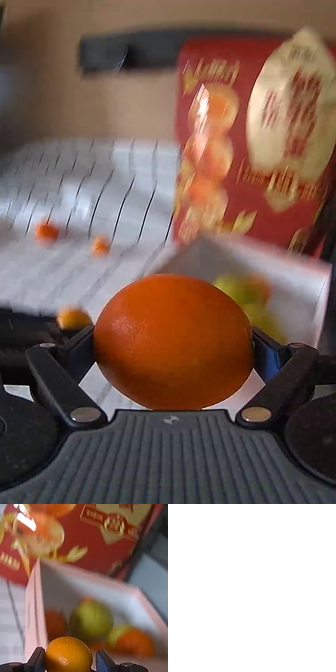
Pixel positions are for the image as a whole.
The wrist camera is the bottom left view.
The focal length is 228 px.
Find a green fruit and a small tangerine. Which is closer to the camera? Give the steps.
Green fruit: pixel (91, 622), depth: about 29.3 cm
Small tangerine: pixel (68, 662), depth: about 12.8 cm
Depths: 12.8 < 29.3
Closer: small tangerine
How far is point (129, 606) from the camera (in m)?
0.42
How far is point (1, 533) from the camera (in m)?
0.36
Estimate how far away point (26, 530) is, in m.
0.35
